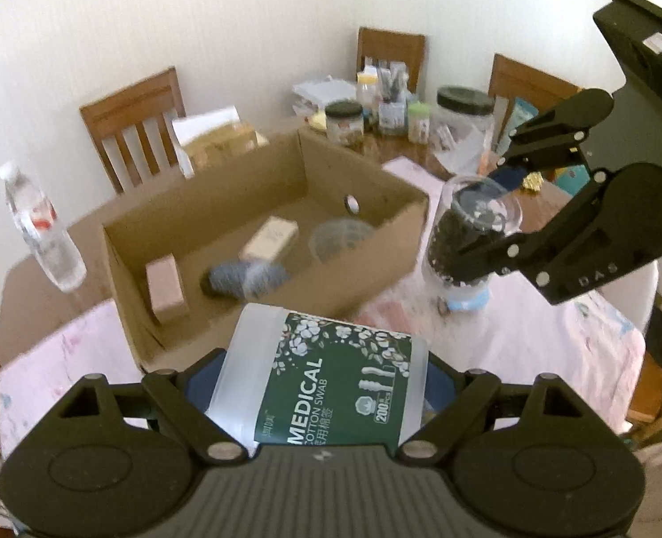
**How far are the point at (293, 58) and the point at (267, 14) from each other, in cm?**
25.3

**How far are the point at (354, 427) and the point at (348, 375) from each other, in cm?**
2.0

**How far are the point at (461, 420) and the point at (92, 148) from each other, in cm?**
136.4

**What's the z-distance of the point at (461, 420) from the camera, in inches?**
2.7

